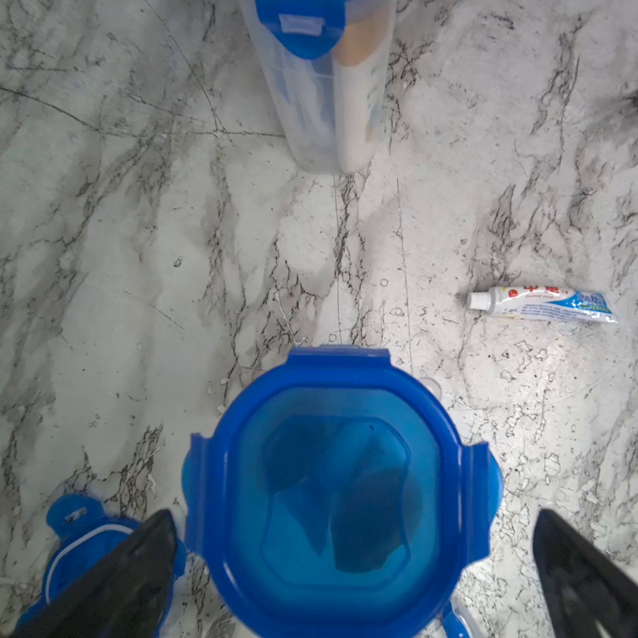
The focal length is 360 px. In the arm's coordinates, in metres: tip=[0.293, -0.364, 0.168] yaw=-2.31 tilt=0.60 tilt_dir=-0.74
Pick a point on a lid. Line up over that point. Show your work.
Lid: at (343, 499)
Spot straight below the gripper: (346, 514)
Error right in the picture ≈ -0.001 m
Error up in the picture ≈ 0.004 m
Picture right, in the arm's axes = (cos(yaw), sin(yaw)) = (cos(-2.31), sin(-2.31)) = (-0.674, -0.739)
Picture up, in the arm's axes = (-sin(yaw), cos(yaw)) = (0.739, -0.674)
Move = error right * picture right + error up * picture up = -0.001 * (-0.674, -0.739) + 0.004 * (0.739, -0.674) = (0.004, -0.002) m
Target = tip + move = (0.293, -0.364) + (0.004, -0.002) = (0.297, -0.366) m
Length of the move = sqrt(0.004^2 + (-0.002)^2) = 0.004 m
Already lined up (within 0.02 m)? 0.004 < 0.02, so yes
